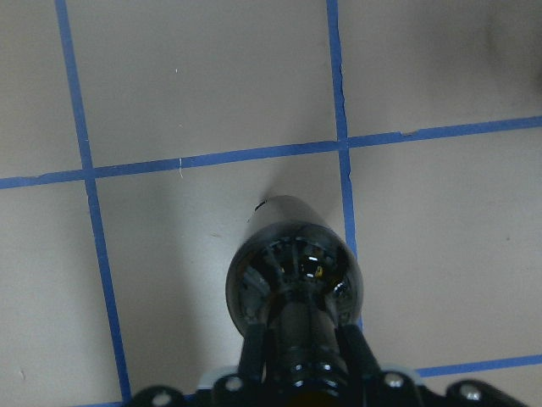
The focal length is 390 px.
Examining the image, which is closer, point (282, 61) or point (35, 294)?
point (282, 61)

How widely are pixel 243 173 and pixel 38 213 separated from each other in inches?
7.86

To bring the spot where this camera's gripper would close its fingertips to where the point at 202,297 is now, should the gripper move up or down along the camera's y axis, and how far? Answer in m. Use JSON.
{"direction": "down", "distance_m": 0.034}

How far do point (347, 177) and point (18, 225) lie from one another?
318 millimetres

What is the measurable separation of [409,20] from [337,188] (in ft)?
0.54

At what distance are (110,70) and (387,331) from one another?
0.36 meters

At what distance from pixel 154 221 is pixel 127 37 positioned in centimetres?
16.9

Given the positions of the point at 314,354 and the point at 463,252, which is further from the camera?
the point at 463,252

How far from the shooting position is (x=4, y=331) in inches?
15.29

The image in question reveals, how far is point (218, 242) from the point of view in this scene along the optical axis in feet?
1.24

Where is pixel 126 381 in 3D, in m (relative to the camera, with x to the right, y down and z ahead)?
(-0.152, 0.184, 0.396)

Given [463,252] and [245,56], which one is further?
[463,252]

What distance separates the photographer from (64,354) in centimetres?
39.2

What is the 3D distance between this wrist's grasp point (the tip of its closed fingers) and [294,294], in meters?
0.02

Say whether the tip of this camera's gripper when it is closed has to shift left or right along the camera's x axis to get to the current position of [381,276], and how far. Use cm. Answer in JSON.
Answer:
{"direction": "right", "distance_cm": 9.2}

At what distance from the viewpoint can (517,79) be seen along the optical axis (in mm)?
358

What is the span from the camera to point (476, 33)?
0.35 metres

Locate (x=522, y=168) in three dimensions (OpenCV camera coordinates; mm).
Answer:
(233, -31, 369)

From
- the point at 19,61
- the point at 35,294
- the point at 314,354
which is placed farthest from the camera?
the point at 35,294

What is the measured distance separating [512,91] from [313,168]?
7.72 inches

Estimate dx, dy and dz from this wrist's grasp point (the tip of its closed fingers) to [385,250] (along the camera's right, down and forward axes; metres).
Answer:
(0.095, -0.012, 0.219)

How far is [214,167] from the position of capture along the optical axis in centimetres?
36.7

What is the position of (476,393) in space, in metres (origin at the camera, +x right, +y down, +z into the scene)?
(0.053, 0.051, 0.103)

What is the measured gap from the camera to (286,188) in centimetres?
37.0

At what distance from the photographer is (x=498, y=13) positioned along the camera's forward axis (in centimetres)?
35.0

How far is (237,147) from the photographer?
14.36 inches

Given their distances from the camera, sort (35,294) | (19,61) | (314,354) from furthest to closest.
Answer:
(35,294) > (19,61) > (314,354)
